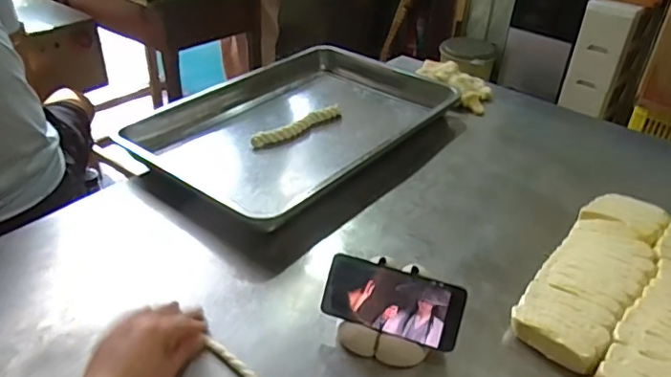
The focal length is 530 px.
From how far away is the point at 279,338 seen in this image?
2.143 feet

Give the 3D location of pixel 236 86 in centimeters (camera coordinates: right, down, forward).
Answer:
(-22.8, -23.5, 122.5)

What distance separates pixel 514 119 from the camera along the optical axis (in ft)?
3.929

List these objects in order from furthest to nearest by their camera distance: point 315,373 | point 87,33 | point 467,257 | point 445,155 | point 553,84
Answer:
point 553,84 > point 87,33 > point 445,155 > point 467,257 > point 315,373

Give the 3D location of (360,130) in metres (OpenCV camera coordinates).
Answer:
(0.053, -0.120, 1.103)

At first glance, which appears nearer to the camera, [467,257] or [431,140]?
[467,257]

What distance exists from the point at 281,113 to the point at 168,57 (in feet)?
1.847

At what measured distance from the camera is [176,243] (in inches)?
36.56

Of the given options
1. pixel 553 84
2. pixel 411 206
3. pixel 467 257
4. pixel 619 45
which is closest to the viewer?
pixel 467 257

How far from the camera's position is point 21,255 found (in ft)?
2.598

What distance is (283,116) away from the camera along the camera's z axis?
1.186 m

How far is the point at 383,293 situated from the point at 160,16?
1131 mm

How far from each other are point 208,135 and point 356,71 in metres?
0.419

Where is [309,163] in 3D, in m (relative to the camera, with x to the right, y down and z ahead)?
(-0.049, -0.047, 0.992)

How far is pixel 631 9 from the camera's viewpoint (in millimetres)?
2023

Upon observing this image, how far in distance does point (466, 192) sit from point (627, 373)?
0.402 meters

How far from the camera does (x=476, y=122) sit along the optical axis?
1.123 m

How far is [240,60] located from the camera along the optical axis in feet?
6.840

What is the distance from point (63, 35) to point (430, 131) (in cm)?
121.4

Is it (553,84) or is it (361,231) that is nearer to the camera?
(361,231)

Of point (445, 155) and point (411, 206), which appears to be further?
point (445, 155)

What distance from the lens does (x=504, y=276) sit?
2.481 ft

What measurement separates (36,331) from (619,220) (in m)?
0.812
